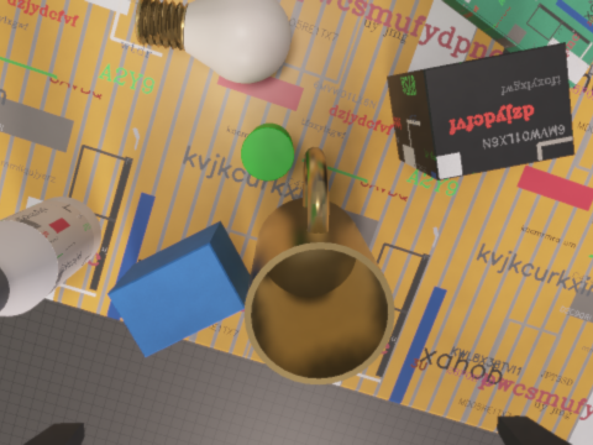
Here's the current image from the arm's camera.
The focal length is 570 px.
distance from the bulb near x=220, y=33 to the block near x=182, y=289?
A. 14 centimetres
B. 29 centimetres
A.
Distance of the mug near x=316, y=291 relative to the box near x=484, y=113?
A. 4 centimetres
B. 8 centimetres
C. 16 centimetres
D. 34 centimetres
C.
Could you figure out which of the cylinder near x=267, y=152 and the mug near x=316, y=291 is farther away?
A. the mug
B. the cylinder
A.
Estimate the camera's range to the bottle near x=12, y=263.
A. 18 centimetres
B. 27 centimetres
B.
